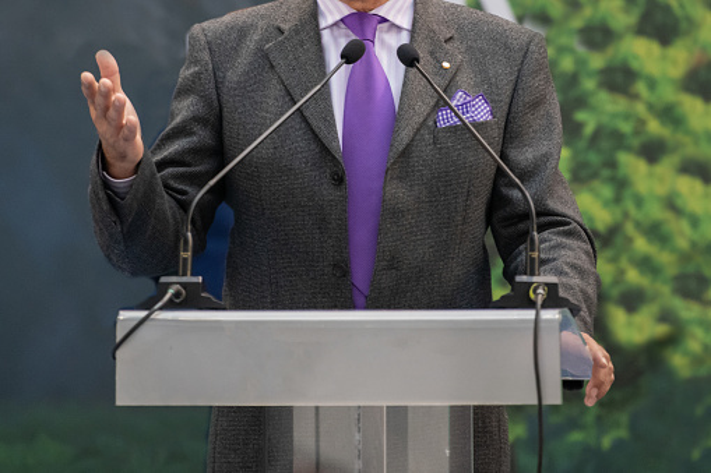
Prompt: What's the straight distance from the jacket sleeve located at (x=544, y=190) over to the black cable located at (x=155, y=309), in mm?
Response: 764

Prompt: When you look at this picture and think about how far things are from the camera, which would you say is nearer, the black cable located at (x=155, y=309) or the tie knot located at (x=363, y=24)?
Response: black cable

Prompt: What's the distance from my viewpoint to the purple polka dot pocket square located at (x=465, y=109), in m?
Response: 2.130

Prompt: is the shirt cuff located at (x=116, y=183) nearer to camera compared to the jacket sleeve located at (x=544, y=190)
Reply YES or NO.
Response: YES

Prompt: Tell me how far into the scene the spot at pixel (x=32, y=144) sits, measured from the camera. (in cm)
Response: 285.5

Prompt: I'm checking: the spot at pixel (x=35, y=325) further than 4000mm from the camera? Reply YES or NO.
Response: NO

